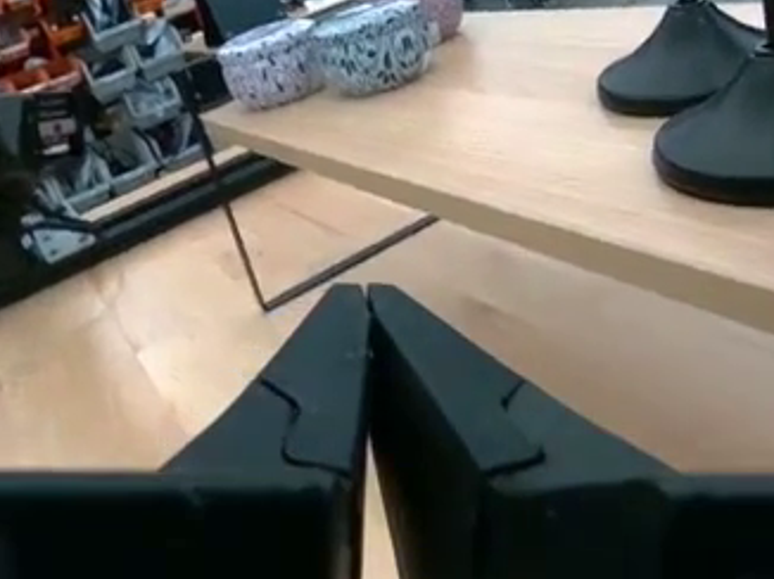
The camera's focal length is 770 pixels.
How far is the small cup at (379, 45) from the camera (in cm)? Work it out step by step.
Physical size ≈ 6.0 cm
Edges: (318, 61), (429, 34)
Size in pixels = √((429 - 318)² + (61 - 34)²) = 114 px
Distance = focal length · physical size / size in pixels = 770 · 6.0 / 114 = 40.5 cm
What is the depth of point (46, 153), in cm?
56.6
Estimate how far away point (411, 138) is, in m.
0.326
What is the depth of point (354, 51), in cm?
39.6
